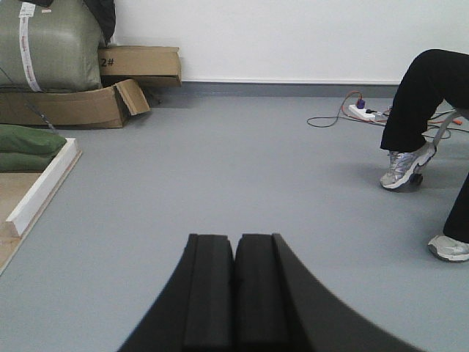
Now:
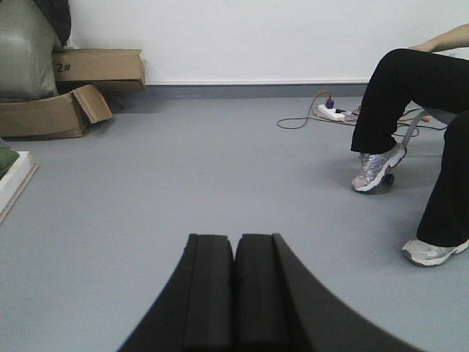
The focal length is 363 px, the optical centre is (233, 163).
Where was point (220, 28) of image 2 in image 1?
[255, 28]
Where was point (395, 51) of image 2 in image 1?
[428, 52]
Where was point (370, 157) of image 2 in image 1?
[399, 155]
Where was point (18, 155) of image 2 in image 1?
[66, 141]
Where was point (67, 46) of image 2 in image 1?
[111, 43]
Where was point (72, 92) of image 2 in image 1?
[115, 86]
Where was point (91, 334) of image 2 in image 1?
[131, 301]
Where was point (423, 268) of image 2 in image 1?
[448, 263]
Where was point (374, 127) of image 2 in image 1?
[405, 126]
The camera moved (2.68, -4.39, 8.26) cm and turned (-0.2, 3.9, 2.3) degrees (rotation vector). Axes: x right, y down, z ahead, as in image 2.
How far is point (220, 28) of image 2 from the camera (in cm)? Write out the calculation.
In image 1: (255, 28)
Lens distortion: small
With the camera's turn undone = (255, 28) rotated by (0.2, -3.9, -2.3) degrees = (225, 26)
Parallax in x = 225 - 220 = 5 px, too small to triangulate
Depth ≈ 239.7 cm
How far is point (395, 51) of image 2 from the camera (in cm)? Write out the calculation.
In image 1: (428, 52)
Lens distortion: small
With the camera's turn undone = (428, 52) rotated by (0.2, -3.9, -2.3) degrees = (393, 47)
Parallax in y = 47 - 51 = -4 px, too small to triangulate
Depth ≈ 141.3 cm
